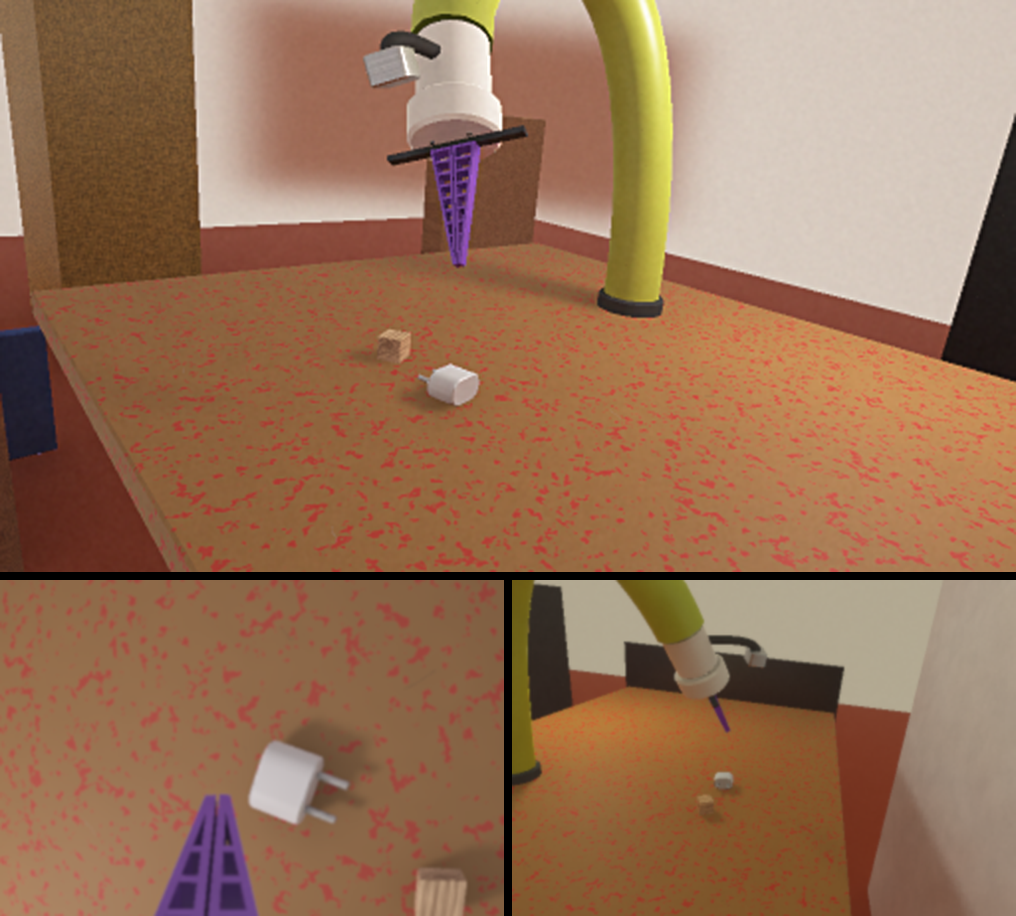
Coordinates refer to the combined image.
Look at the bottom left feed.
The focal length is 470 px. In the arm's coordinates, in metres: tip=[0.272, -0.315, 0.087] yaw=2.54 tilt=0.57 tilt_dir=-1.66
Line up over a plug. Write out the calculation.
Plug: at (290, 782)
Going straight down, the gripper lands at: (286, 781)
Gap right in the picture ≈ 0.003 m
Gap up in the picture ≈ -0.001 m
Picture right, in the arm's axes = (cos(yaw), sin(yaw)) = (cos(2.54), sin(2.54)) = (-0.824, 0.566)
Picture up, in the arm's axes = (-sin(yaw), cos(yaw)) = (-0.566, -0.824)
Move = gap right · picture right + gap up · picture up = 0.003 · (-0.824, 0.566) + (-0.001) · (-0.566, -0.824) = (-0.002, 0.003) m
Target = tip + move = (0.272, -0.315) + (-0.002, 0.003) = (0.270, -0.312) m
Length of the move = √((-0.002)² + 0.003²) = 0.004 m
Lined up before moving (within 0.02 m)? 0.004 < 0.02, so yes
